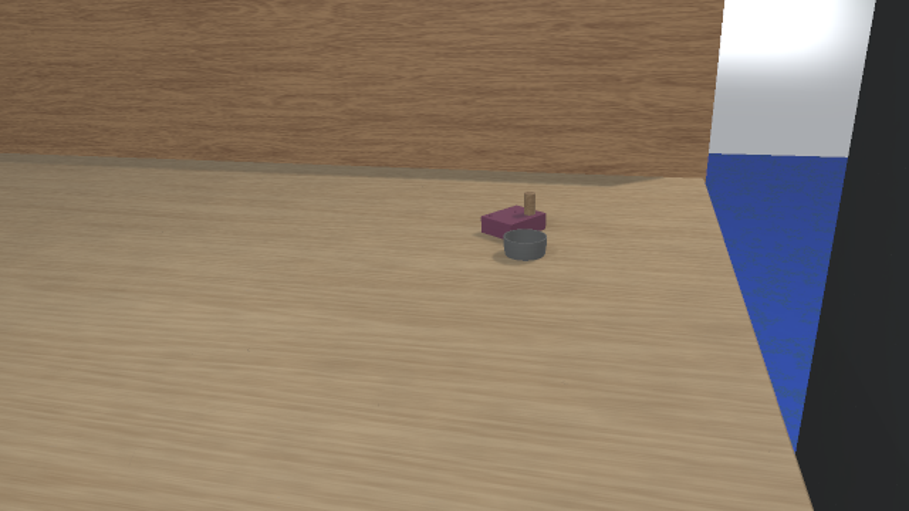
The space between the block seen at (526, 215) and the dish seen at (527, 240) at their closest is 23 mm.
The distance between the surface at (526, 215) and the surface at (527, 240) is 70 mm.
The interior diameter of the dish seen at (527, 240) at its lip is 56 mm.
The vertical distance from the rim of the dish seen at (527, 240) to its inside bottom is 19 mm.
